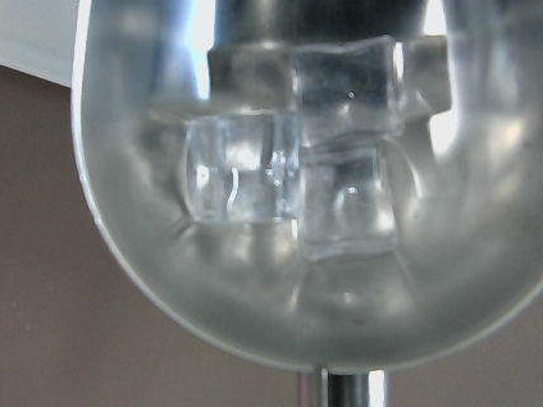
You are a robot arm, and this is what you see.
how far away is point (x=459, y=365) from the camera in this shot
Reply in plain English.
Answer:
The distance between the lens and point (x=459, y=365) is 33.5 cm.
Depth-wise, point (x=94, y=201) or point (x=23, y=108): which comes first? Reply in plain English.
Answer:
Checking point (x=94, y=201) against point (x=23, y=108), the one with less depth is point (x=94, y=201).
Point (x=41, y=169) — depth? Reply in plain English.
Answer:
The camera is separated from point (x=41, y=169) by 28.2 cm.
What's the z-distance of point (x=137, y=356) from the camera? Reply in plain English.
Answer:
The distance between the lens and point (x=137, y=356) is 31.4 cm.
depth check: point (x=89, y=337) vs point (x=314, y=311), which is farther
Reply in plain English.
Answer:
Between point (x=314, y=311) and point (x=89, y=337), the one that lies farther from the camera is point (x=89, y=337).
